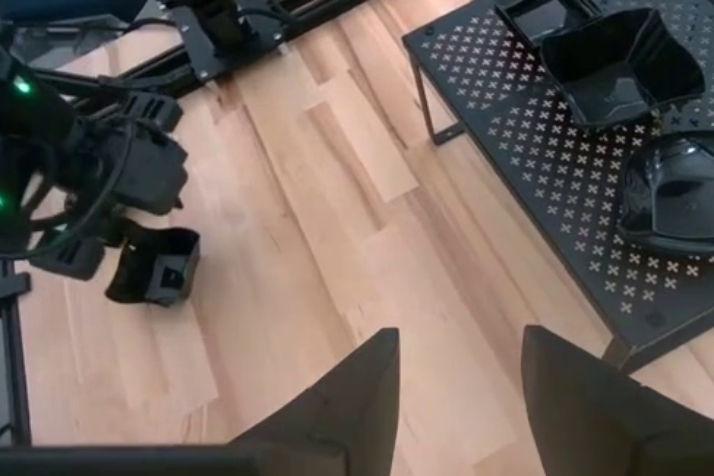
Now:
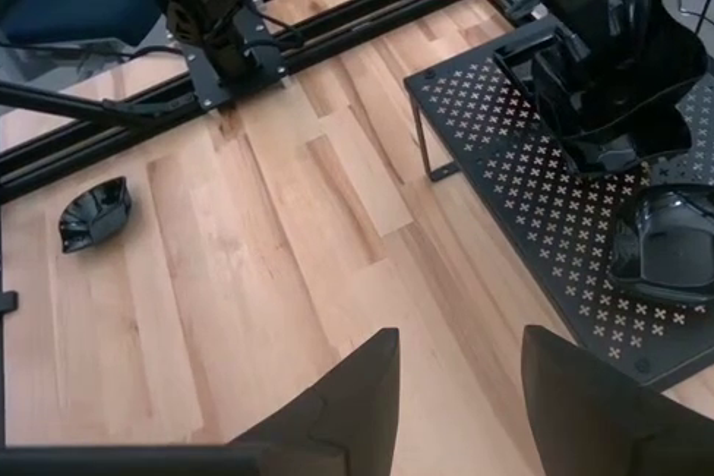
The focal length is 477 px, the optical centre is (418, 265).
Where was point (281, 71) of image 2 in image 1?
[278, 37]
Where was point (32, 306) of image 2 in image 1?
[45, 287]
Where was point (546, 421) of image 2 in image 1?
on the gripper
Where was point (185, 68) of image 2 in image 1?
[179, 39]
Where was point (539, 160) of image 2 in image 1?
[544, 114]
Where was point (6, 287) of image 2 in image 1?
[18, 269]
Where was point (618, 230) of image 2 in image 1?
[628, 182]
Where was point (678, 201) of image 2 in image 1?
[691, 148]
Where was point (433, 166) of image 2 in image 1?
[437, 128]
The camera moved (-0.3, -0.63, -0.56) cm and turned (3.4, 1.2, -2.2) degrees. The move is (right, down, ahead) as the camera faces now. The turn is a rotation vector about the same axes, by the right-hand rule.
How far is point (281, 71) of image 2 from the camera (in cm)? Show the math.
Match in image 1: (278, 37)
Lens distortion: small
Corrected for the turn = (278, 37) rotated by (-3.4, -1.2, 2.2) degrees = (279, 64)
Parallax in y = 64 - 71 = -7 px, too small to triangulate
Depth by eye ≈ 64.0 cm
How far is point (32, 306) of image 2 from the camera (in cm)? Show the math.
Match in image 1: (45, 287)
Lens distortion: small
Corrected for the turn = (45, 287) rotated by (-3.4, -1.2, 2.2) degrees = (26, 301)
Parallax in x = 26 - 32 = -6 px, too small to triangulate
Depth by eye ≈ 54.2 cm
